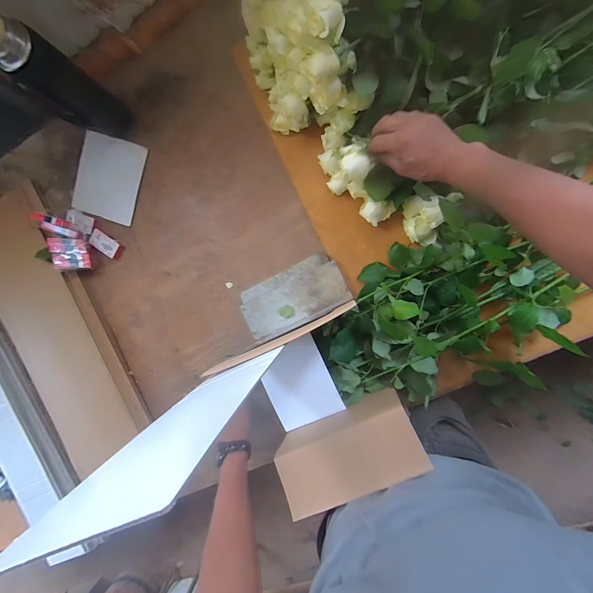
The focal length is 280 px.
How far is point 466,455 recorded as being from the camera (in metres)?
0.460

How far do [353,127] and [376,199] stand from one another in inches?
5.32

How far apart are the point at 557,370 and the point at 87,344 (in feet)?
5.709

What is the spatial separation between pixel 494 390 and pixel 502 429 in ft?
0.584

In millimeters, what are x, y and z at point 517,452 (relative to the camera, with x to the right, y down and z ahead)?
(976, 689, 1255)

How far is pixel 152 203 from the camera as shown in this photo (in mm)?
614

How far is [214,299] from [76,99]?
1.423ft

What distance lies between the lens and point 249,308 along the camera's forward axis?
585mm

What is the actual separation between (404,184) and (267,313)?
1.133ft

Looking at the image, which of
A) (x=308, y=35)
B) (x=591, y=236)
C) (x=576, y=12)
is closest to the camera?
(x=591, y=236)

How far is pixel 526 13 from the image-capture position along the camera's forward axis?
0.440 metres

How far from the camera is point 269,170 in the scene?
0.566m

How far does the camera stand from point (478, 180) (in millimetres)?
358

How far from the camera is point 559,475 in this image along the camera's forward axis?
1.258 metres

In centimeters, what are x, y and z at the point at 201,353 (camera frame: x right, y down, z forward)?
(-21.1, 12.6, 63.1)

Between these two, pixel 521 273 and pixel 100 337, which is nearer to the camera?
pixel 521 273

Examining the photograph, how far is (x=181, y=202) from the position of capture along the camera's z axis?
0.601 metres

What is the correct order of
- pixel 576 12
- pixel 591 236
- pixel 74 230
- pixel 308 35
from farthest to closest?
pixel 74 230 → pixel 576 12 → pixel 308 35 → pixel 591 236

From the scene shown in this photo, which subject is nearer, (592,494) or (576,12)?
(576,12)

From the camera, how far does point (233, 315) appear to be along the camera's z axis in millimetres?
613

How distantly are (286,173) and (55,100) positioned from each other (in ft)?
1.371

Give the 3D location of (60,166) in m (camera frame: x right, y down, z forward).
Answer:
(-0.530, -0.292, 0.639)

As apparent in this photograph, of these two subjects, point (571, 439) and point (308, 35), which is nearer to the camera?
point (308, 35)
